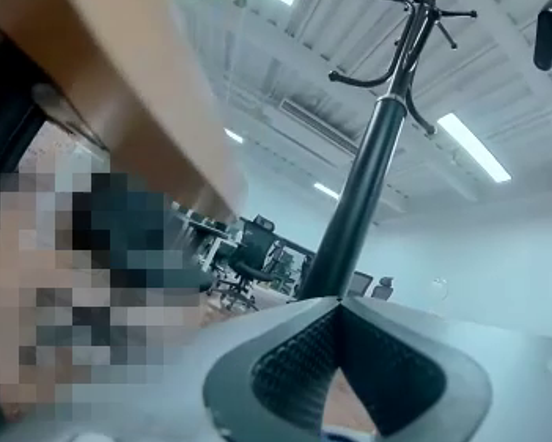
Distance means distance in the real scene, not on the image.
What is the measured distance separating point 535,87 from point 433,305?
3.38 meters

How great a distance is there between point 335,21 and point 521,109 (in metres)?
2.28

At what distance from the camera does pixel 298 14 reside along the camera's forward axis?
6.465 ft

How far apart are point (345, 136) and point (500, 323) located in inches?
137.41

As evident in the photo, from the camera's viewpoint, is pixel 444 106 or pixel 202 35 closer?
pixel 444 106

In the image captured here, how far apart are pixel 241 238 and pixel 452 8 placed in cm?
363.5

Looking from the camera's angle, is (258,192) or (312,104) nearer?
(312,104)

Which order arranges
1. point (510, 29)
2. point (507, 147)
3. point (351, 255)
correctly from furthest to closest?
1. point (507, 147)
2. point (510, 29)
3. point (351, 255)

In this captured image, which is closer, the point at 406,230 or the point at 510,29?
the point at 510,29

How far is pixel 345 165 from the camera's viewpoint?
4297mm

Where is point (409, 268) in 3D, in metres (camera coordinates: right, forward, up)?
(2.457, 4.017, -0.973)

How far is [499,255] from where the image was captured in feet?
7.76

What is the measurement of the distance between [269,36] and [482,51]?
7.538ft

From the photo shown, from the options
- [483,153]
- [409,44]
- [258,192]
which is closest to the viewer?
[409,44]

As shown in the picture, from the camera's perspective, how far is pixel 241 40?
8.759ft

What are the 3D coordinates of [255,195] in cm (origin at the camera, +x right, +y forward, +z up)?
(-47.5, 547.5, 56.3)

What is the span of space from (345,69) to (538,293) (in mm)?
3654

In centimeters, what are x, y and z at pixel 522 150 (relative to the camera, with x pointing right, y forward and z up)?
(312.5, 190.4, 80.7)

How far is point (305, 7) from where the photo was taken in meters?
1.84

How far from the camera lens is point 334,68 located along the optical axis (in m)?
2.41

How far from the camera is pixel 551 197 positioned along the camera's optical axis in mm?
1746

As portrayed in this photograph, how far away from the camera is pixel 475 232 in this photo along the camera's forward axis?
2.86 metres

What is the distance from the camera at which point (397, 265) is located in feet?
14.36
